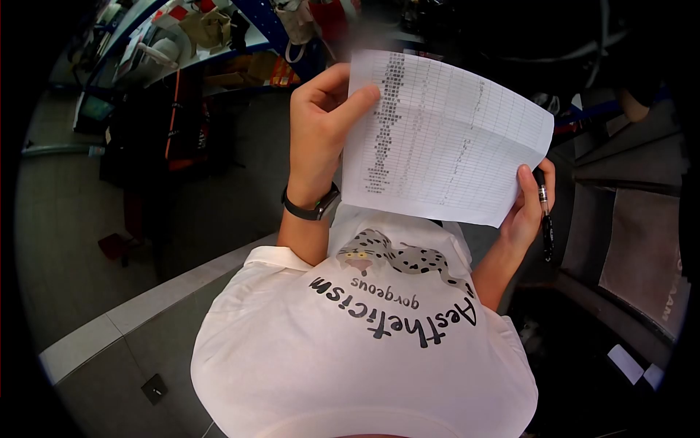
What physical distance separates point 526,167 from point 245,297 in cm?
33.7

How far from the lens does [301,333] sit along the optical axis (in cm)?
17.7

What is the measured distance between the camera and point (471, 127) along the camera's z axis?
16.6 cm

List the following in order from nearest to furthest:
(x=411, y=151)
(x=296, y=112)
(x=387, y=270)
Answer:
(x=296, y=112)
(x=411, y=151)
(x=387, y=270)

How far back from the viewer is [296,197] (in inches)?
8.69

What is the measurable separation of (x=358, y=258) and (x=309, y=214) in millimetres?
80

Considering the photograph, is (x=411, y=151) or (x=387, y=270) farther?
(x=387, y=270)

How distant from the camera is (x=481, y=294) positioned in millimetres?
319

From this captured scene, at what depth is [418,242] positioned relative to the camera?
0.36 m

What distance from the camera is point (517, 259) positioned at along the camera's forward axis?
9.65 inches

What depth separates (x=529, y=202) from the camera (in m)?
0.19

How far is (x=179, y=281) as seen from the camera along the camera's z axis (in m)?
0.61

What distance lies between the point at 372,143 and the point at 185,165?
147.7cm

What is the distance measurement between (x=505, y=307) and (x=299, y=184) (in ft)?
6.10

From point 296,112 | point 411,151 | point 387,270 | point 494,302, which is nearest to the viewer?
point 296,112

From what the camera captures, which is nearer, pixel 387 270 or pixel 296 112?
pixel 296 112

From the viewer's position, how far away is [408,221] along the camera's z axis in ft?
1.30

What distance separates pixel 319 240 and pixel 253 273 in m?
0.10

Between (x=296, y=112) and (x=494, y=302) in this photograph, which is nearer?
(x=296, y=112)

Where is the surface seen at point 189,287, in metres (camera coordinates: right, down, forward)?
(-0.543, 0.205, 0.561)

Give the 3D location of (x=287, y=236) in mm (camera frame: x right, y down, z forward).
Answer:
(-89, 15, 285)

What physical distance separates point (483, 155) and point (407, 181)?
8.5 cm

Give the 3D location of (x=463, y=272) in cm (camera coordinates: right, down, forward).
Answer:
(15.5, 6.8, 28.9)
